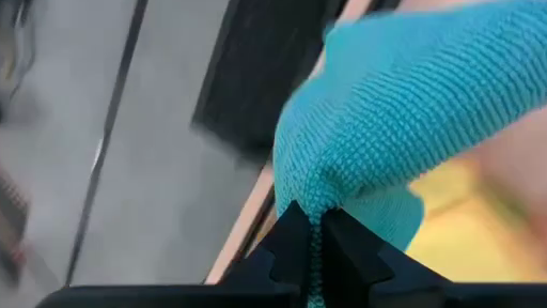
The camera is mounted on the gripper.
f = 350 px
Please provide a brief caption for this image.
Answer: Gripper holding a turquoise cloth
is the surface at (153,233) more distant from the lens than the teal microfiber towel located at (415,98)
Return a boolean.
Answer: true
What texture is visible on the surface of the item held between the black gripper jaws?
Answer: It has a fine, ribbed texture of closely spaced ridges.
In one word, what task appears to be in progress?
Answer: Wiping
